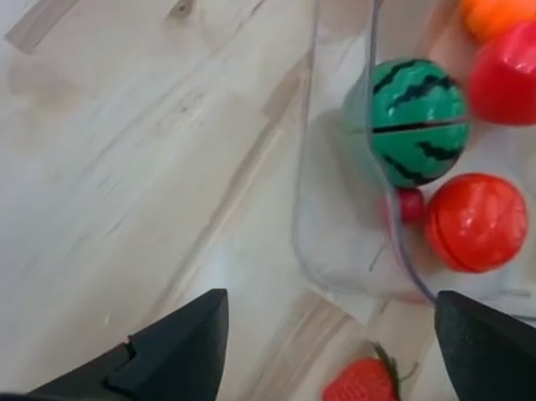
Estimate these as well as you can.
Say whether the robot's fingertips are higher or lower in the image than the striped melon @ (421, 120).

Lower

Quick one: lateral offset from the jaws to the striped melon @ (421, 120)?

Right by 46 mm

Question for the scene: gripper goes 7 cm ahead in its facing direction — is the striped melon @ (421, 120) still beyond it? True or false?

True

